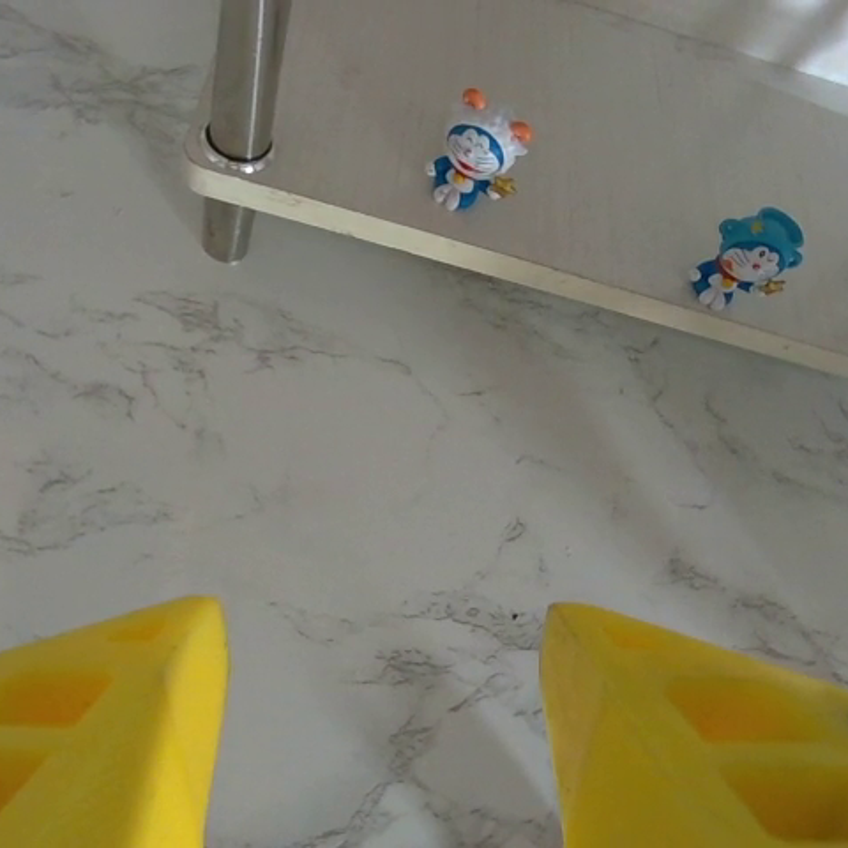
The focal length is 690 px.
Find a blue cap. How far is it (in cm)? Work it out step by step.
Location: (774, 230)
Opposite edges: (722, 222), (800, 245)
Size in the image = sqrt((800 - 722)^2 + (245 - 222)^2) = 81 px
Actual size ≈ 3.3 cm
Distance from the camera = focal length * actual size / size in the image = 690 * 3.3 / 81 = 28.1 cm
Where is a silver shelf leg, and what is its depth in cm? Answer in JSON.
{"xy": [251, 25], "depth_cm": 23.2}
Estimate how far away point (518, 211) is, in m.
0.32
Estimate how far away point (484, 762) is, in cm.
27.1
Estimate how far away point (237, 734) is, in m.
0.25
